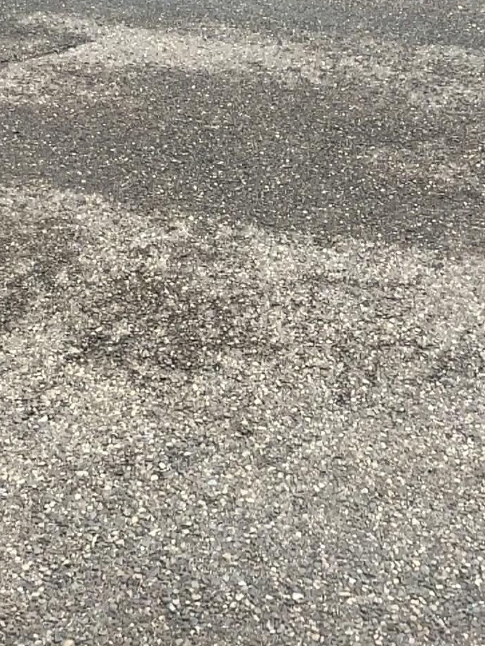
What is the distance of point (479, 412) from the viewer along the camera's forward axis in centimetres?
259

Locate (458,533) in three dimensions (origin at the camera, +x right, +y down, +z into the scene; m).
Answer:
(0.43, 0.42, 2.26)

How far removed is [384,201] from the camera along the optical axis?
3.48 meters

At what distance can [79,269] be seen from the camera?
10.0 ft

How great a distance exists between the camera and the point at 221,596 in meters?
2.10

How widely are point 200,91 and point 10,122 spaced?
2.44ft

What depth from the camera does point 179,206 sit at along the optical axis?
3395 mm

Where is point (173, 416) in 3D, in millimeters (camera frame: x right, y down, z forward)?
(-154, 212, 2541)

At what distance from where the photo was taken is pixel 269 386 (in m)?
2.65

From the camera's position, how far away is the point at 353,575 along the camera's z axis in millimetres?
2151

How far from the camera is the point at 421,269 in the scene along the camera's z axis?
313 cm

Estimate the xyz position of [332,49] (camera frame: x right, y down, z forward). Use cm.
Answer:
(38, -115, 464)

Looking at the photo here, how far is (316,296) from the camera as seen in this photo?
2.99 m
